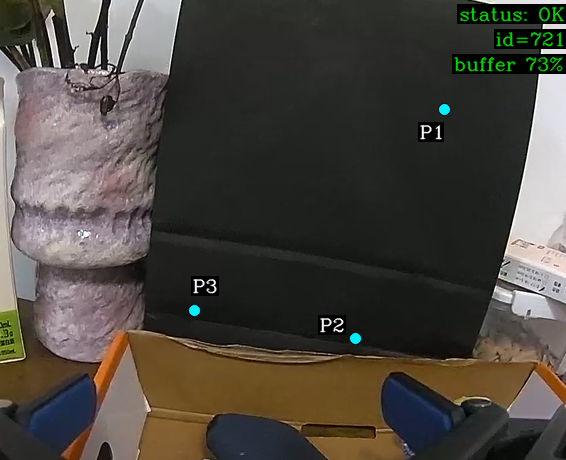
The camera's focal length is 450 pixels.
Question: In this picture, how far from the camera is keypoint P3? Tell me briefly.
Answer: Approximately 32.0 cm.

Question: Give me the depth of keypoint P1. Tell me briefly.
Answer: Approximately 27.5 cm.

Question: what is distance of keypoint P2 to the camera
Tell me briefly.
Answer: Looks like 31.9 cm.

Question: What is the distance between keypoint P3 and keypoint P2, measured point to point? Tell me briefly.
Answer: Approximately 12.0 cm.

